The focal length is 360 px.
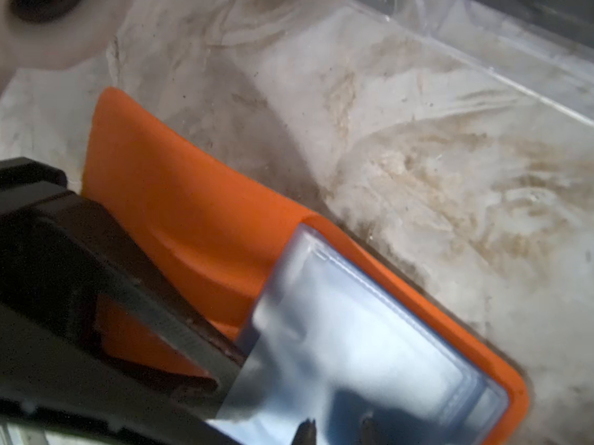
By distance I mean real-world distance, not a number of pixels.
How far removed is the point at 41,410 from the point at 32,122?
0.22m

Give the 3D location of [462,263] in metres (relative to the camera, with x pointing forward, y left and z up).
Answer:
(0.089, -0.044, -0.010)

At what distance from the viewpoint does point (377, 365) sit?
9.4 centimetres

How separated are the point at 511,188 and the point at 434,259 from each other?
2.6cm

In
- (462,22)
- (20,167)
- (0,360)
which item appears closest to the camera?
(0,360)

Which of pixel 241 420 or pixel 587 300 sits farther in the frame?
pixel 241 420

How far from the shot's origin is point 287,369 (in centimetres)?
10.8

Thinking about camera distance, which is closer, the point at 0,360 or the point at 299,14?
the point at 0,360

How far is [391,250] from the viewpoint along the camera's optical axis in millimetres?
100

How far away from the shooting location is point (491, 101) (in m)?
0.09

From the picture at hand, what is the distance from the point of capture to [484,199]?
8.7 centimetres

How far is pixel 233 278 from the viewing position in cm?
12.6

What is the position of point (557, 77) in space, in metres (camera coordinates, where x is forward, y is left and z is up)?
(0.079, -0.062, 0.033)

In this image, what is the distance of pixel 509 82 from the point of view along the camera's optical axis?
8.6 centimetres

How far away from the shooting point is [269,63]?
13.3cm

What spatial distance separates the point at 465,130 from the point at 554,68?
0.02 meters

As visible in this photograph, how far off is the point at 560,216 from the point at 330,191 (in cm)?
6.3
